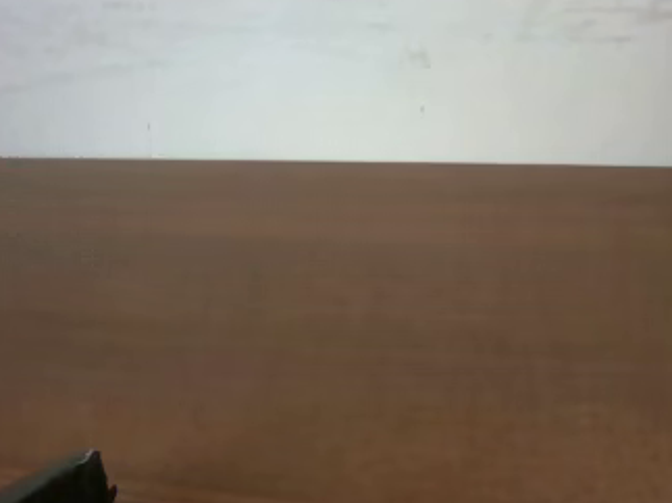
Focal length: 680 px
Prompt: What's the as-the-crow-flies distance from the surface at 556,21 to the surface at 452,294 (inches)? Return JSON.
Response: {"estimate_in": 10.4}

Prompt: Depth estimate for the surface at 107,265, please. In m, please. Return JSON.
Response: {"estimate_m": 0.514}

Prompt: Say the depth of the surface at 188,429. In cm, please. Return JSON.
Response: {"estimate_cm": 35.5}

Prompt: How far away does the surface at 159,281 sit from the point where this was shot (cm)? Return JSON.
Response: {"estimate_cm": 48.7}

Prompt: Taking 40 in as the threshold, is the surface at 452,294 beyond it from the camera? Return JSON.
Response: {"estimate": false}

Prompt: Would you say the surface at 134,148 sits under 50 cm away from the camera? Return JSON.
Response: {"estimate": false}

